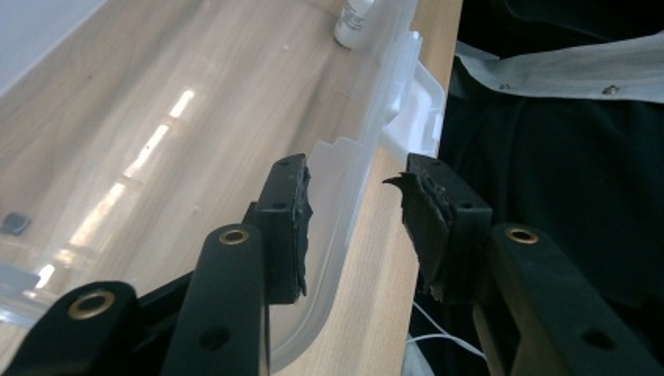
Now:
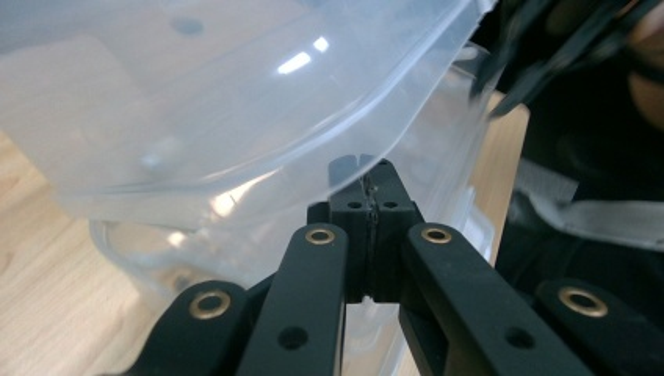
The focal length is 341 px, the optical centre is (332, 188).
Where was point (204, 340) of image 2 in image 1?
on the gripper
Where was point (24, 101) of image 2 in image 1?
out of view
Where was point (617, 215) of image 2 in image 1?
[557, 67]
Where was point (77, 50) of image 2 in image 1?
out of view
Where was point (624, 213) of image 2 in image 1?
[564, 64]
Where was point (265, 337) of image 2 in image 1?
on the gripper
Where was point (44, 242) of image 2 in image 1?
out of view
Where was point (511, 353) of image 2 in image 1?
on the gripper
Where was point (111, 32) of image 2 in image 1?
out of view
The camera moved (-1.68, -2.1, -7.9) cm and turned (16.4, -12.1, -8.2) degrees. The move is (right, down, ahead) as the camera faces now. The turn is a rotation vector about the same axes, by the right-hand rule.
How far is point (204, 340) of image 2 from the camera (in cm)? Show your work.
Same point in image 1: it moves with the camera, so can't triangulate
Estimated depth ≈ 5.1 cm
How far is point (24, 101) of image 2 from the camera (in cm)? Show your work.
Same point in image 1: out of view, so can't triangulate
Estimated depth ≈ 32.7 cm
